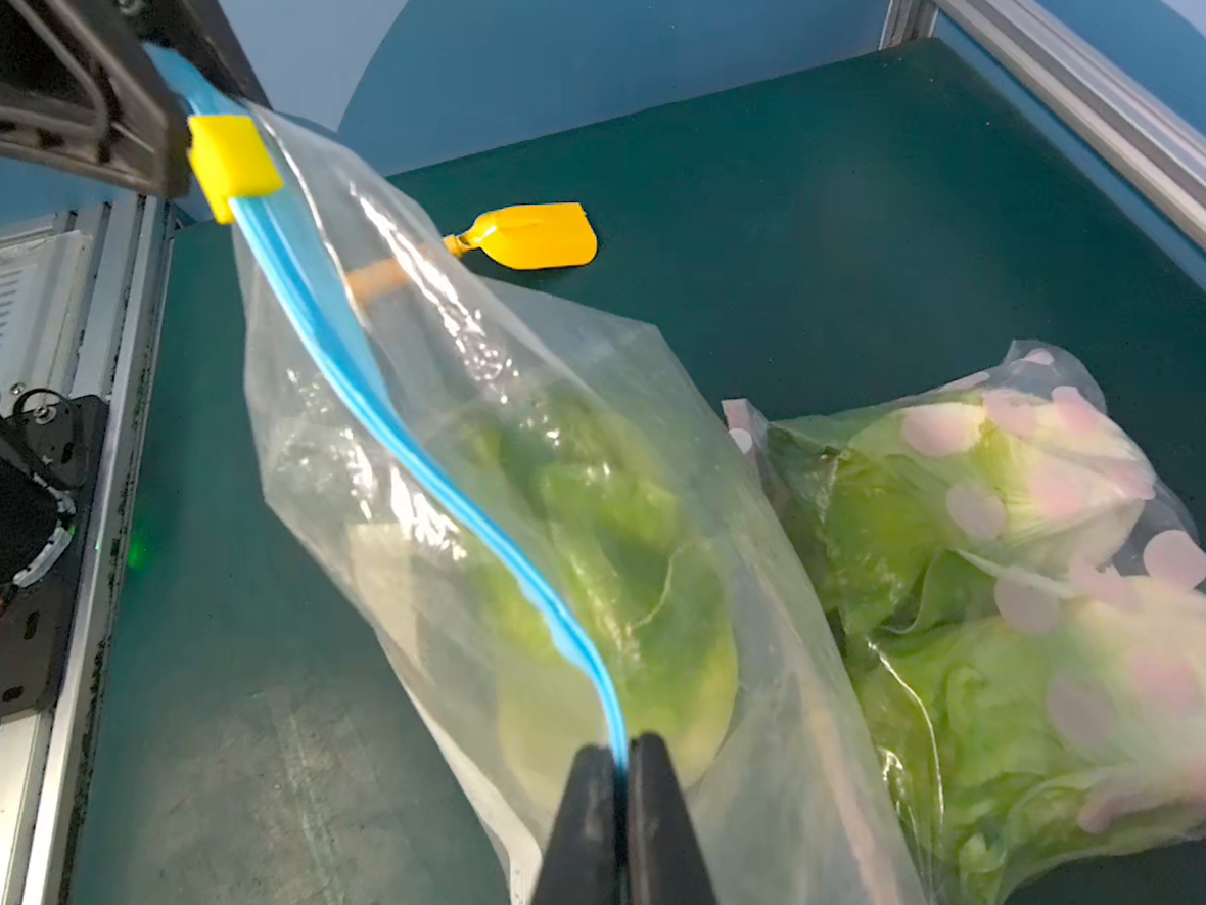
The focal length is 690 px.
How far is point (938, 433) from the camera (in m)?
0.33
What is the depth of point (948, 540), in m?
0.30
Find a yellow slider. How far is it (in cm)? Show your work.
Location: (232, 152)
Endpoints: (207, 116), (248, 197)
Span in the image = sqrt((248 - 207)**2 + (197 - 116)**2) = 91 px
Physical span ~ 1.5 cm
Depth = focal length * physical span / span in the image = 690 * 1.5 / 91 = 11.4 cm
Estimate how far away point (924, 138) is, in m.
0.59
